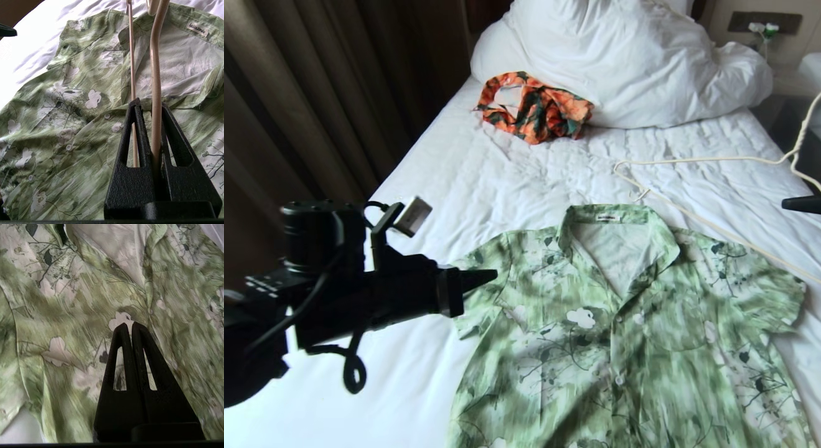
Pixel column 100, row 213 — depth?
It's 34 cm away.
Let me know whether pixel column 48, row 138 is farther from the camera than 100 cm.
No
What distance separates pixel column 112, row 98 from the camera?
44 cm.
Camera distance of pixel column 36, row 110?
Close to 52 cm.
Answer this for the image: pixel column 25, row 87 closer to the camera than pixel column 61, row 129?
No
How far away does pixel column 2, row 97 sit from the point where this was shot?
I'd estimate 61 cm.
